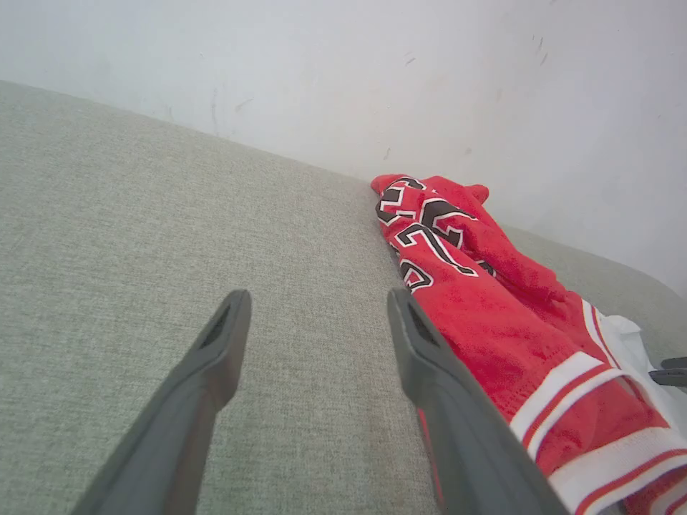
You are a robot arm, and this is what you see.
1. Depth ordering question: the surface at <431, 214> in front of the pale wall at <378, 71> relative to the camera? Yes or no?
yes
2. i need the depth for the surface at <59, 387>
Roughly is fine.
About 13 cm.
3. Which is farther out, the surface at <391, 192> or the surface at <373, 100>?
Looks like the surface at <373, 100>.
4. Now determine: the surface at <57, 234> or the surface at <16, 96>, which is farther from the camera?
Looks like the surface at <16, 96>.
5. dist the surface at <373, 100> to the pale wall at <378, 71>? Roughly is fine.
4 cm
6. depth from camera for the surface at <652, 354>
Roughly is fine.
The surface at <652, 354> sits about 33 cm away.
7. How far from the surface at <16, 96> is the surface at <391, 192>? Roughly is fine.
That's roughly 34 cm.
